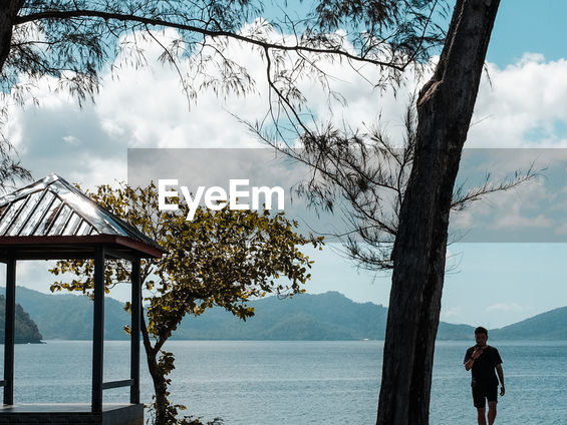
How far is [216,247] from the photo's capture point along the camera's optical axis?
62.0 feet

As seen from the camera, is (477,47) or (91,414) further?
(91,414)

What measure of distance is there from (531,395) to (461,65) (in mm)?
59898

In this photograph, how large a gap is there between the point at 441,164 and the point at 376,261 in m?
5.71

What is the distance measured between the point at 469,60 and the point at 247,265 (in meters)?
10.5

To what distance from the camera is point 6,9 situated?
1012 cm

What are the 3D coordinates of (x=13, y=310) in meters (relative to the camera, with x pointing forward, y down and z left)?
(13.70, 1.38, 3.80)

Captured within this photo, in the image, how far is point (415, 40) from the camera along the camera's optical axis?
36.4 feet

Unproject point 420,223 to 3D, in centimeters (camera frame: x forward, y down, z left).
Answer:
(878, 10, -127)

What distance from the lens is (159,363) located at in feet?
65.0

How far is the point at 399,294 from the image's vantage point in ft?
28.5

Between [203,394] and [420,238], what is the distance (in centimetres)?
6143

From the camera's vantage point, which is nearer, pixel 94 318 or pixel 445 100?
pixel 445 100

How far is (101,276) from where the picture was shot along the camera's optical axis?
40.8 feet

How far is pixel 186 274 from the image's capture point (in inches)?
752

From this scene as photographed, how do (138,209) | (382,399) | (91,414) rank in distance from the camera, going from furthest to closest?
1. (138,209)
2. (91,414)
3. (382,399)

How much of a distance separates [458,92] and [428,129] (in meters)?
0.45

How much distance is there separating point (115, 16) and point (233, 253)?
26.4 feet

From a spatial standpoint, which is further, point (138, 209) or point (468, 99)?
point (138, 209)

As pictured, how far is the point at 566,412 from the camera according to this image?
2021 inches

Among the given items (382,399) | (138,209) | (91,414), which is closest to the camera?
(382,399)

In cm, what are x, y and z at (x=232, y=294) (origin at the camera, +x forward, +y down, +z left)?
(1907, 162, 101)

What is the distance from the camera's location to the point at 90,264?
64.4 feet
